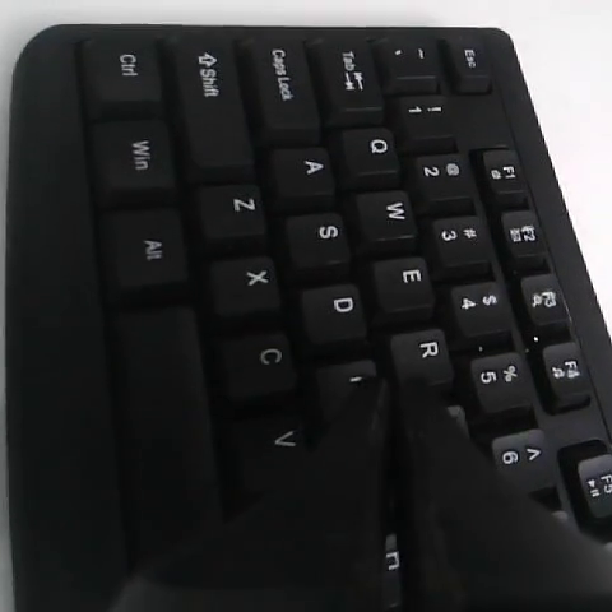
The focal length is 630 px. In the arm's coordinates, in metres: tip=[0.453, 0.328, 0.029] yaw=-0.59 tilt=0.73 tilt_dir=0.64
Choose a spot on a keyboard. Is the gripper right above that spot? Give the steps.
Keyboard: pixel (263, 219)
Going straight down, the gripper lands at: (359, 460)
Error right in the picture ≈ -0.025 m
Error up in the picture ≈ 0.055 m
Picture right, in the arm's axes = (cos(yaw), sin(yaw)) = (cos(-0.59), sin(-0.59)) = (0.831, -0.556)
Picture up, in the arm's axes = (-sin(yaw), cos(yaw)) = (0.556, 0.831)
Move = error right × picture right + error up × picture up = -0.025 × (0.831, -0.556) + 0.055 × (0.556, 0.831) = (0.010, 0.060) m
New position = tip + move = (0.453, 0.328) + (0.010, 0.060) = (0.463, 0.388) m
Length of the move = √(0.010² + 0.060²) = 0.061 m
Lined up (within 0.02 m)? 0.061 ≥ 0.02, so no
